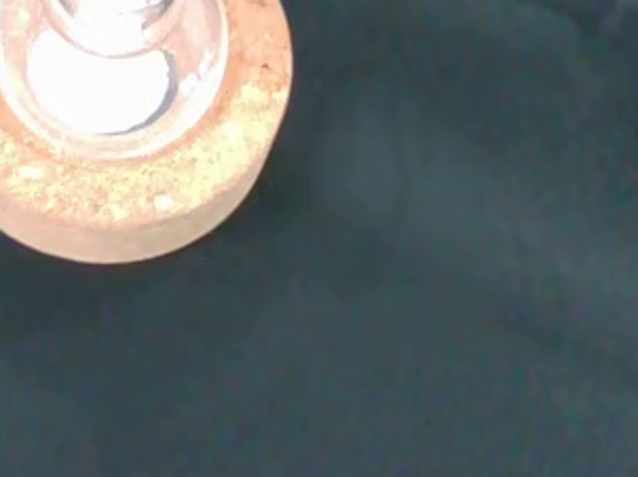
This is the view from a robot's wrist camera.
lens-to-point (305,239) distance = 11.7 in
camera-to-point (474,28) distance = 12.7 in
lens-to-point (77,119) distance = 10.3 in
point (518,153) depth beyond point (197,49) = 1.9 in
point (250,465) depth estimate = 11.0 in
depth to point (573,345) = 11.9 in
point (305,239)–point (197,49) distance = 2.2 in
